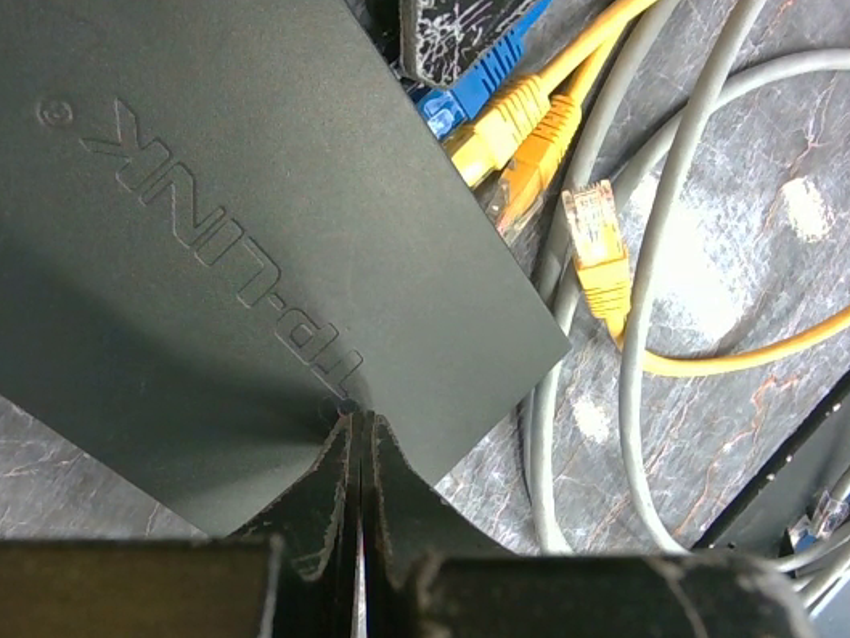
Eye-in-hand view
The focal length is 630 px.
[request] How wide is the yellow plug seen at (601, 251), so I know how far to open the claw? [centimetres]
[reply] 1.4 cm
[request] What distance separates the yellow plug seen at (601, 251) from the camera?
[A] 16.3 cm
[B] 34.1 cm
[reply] A
